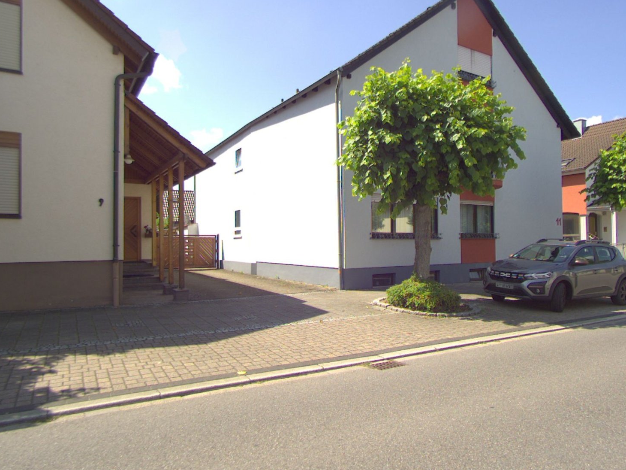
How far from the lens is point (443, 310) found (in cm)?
875

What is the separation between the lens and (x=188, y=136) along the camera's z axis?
10072 mm

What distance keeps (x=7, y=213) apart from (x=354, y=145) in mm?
7261

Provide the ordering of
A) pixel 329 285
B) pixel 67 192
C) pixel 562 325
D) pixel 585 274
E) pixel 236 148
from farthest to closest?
pixel 236 148, pixel 329 285, pixel 585 274, pixel 67 192, pixel 562 325

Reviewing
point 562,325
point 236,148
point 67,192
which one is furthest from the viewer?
point 236,148

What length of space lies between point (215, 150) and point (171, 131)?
12045mm

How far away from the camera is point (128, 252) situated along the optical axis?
1393 centimetres

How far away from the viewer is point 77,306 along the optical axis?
27.4ft

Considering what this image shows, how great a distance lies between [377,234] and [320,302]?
4366 mm

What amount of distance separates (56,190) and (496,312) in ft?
30.9

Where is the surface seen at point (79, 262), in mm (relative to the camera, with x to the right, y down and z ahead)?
(-4993, 572, 8855)

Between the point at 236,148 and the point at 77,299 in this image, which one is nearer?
the point at 77,299

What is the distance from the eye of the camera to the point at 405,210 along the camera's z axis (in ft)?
47.0

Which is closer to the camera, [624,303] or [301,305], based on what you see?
[301,305]

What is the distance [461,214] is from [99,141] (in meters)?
12.2

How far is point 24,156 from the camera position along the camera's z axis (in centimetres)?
836

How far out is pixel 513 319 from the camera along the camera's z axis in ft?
26.7

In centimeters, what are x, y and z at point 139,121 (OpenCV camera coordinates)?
(-450, -281, 1078)

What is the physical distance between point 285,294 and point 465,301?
4.20 m

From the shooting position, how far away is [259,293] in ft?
35.0

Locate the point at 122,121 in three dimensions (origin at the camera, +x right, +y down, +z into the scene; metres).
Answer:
(-4.34, -2.49, 9.48)

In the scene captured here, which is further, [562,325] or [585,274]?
[585,274]

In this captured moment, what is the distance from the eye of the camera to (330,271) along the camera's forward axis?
12.9 metres
